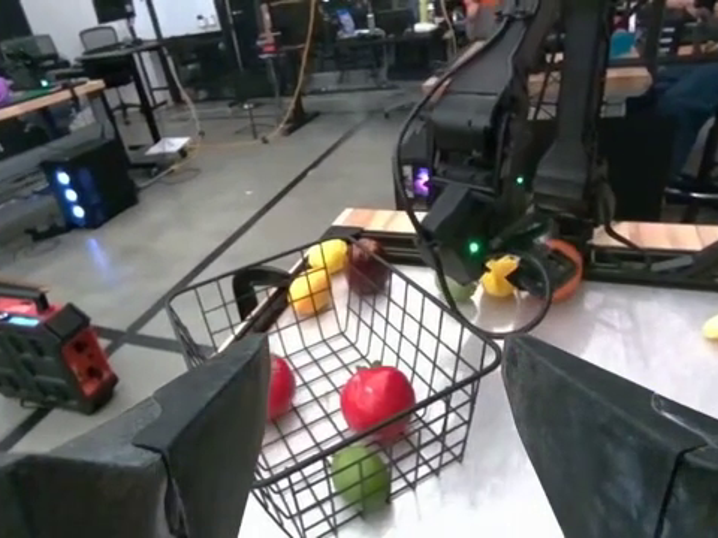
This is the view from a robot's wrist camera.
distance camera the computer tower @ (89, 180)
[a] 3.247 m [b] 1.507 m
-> [a] 3.247 m
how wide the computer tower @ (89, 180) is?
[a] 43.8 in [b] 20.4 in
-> [b] 20.4 in
